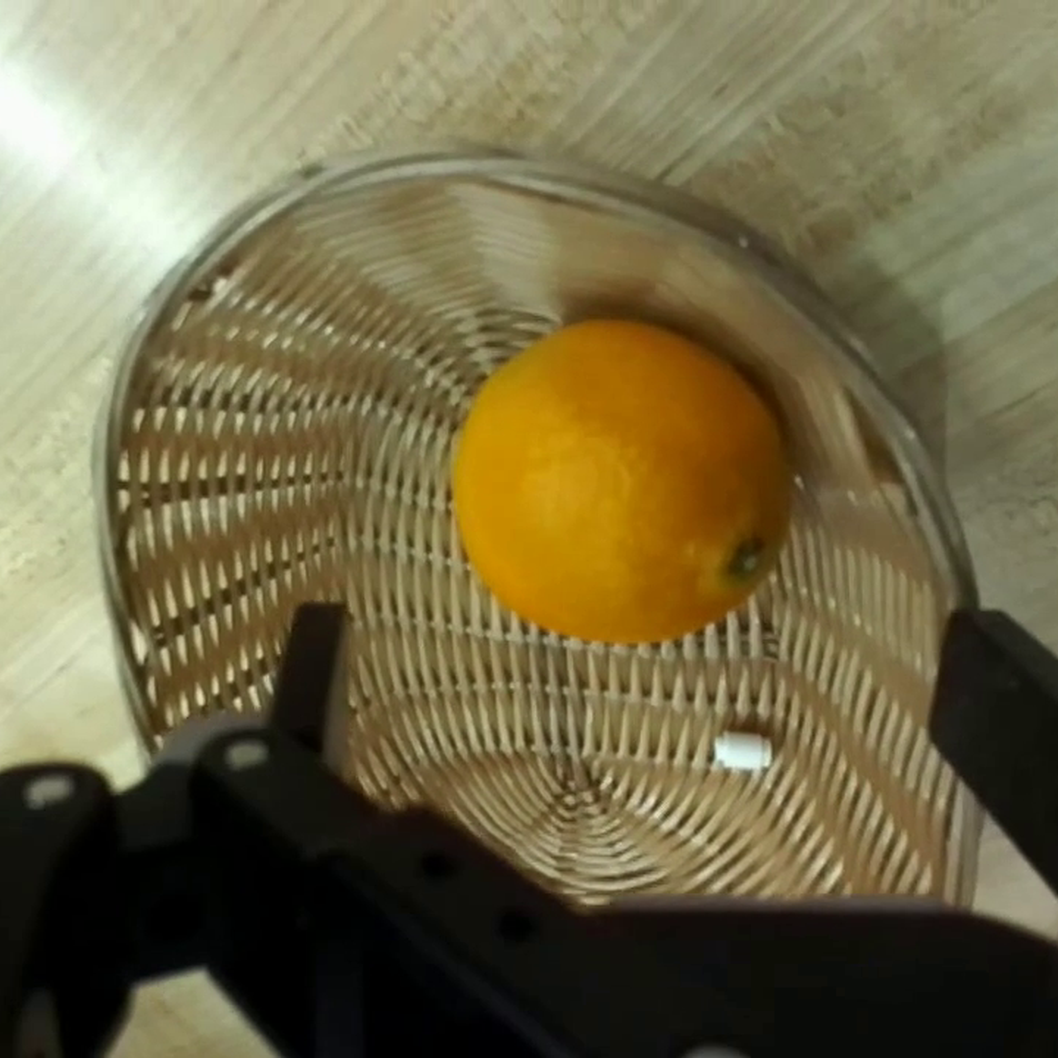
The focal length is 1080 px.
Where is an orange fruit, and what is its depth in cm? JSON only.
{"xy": [622, 485], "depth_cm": 17.3}
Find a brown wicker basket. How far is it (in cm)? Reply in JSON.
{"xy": [130, 485], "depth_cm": 20.6}
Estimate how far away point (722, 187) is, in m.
0.198
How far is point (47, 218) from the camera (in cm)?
24.4
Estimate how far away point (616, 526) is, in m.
0.174
